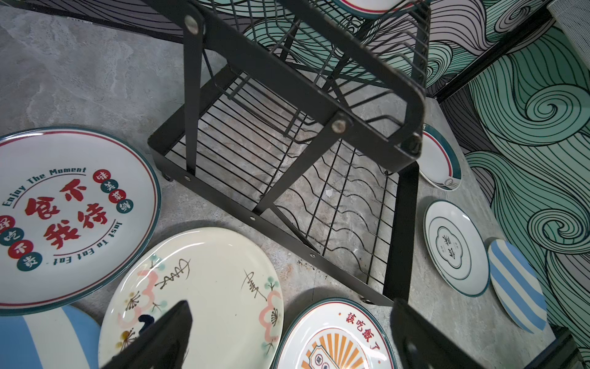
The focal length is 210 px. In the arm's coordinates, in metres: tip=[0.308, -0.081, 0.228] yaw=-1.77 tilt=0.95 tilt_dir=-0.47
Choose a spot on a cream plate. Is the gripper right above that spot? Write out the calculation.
Cream plate: at (207, 267)
Going straight down, the gripper lands at: (233, 300)
Error right in the picture: about -0.039 m
Error up in the picture: about 0.039 m
Picture right, in the arm's axes = (cos(yaw), sin(yaw)) = (cos(-1.77), sin(-1.77)) = (-0.198, -0.980)
Picture up, in the arm's axes = (-sin(yaw), cos(yaw)) = (0.980, -0.198)
Move = error right * picture right + error up * picture up = -0.039 * (-0.198, -0.980) + 0.039 * (0.980, -0.198) = (0.046, 0.030) m
New position = tip + move = (0.308, -0.081) + (0.046, 0.030) = (0.354, -0.051) m
Length of the move = sqrt(0.046^2 + 0.030^2) = 0.055 m
Lined up (within 0.02 m)? 0.055 >= 0.02, so no
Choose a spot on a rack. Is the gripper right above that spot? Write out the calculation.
Rack: at (328, 140)
Going straight down, the gripper lands at: (233, 300)
Error right in the picture: about 0.026 m
Error up in the picture: about 0.090 m
Picture right, in the arm's axes = (cos(yaw), sin(yaw)) = (cos(-1.77), sin(-1.77)) = (-0.198, -0.980)
Picture up, in the arm's axes = (-sin(yaw), cos(yaw)) = (0.980, -0.198)
Move = error right * picture right + error up * picture up = 0.026 * (-0.198, -0.980) + 0.090 * (0.980, -0.198) = (0.083, -0.043) m
New position = tip + move = (0.308, -0.081) + (0.083, -0.043) = (0.391, -0.124) m
Length of the move = sqrt(0.083^2 + (-0.043)^2) = 0.093 m
Lined up (within 0.02 m)? 0.093 >= 0.02, so no
